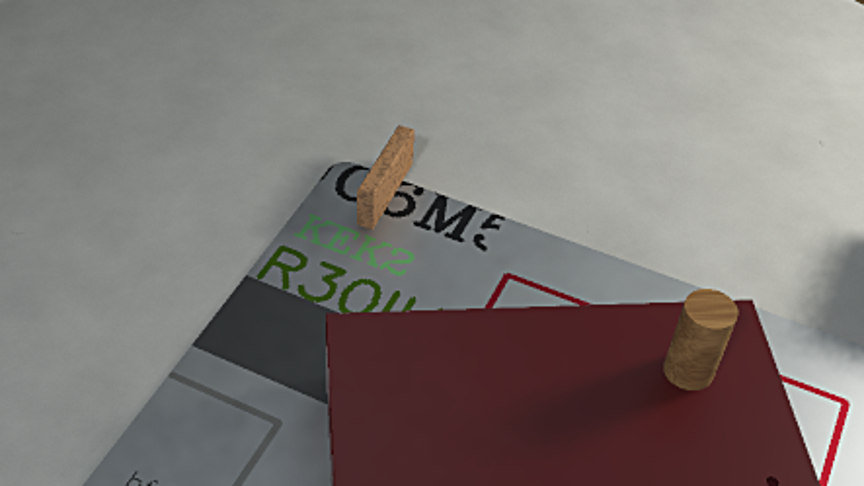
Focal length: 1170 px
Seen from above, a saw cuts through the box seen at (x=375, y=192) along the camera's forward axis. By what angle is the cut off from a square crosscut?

69°

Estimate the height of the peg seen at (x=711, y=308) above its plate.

0.04 metres

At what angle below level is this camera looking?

47°

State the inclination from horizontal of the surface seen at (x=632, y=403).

0°

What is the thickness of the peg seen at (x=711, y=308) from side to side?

0.02 metres

